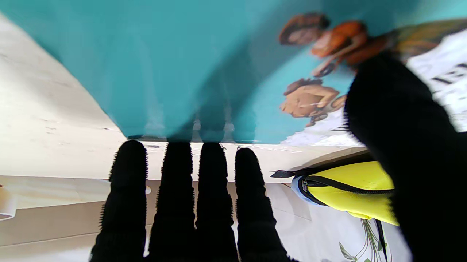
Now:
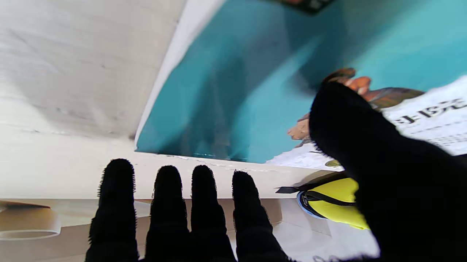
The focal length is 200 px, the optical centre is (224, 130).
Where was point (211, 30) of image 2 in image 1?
out of view
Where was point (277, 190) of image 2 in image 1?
[272, 174]
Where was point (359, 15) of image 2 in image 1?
out of view
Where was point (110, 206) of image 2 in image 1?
on the gripper
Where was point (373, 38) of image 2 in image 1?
out of view
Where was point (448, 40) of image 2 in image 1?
out of view
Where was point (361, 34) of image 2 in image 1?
out of view
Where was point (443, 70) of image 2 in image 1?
out of view
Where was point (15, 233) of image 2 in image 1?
out of view
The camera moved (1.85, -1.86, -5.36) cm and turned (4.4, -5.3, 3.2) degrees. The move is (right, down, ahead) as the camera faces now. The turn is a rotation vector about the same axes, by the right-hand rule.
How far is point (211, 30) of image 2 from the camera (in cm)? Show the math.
Match in image 1: out of view, so can't triangulate
Depth: about 6.2 cm
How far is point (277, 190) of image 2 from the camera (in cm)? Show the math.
Match in image 1: (272, 174)
Lens distortion: small
With the camera's turn undone = (272, 174) rotated by (-4.4, 5.3, -3.2) degrees = (296, 188)
Parallax in x = 296 - 277 = 19 px
Pixels from centre = 296 - 224 = 72 px
Depth = (focal length * move right - pixels from centre * move ahead) / parallax = (200 * 1.85 - 72 * (-5.36)) / 19 = (370 - (-385.92)) / 19 = 755.92 / 19 = 39.8 cm
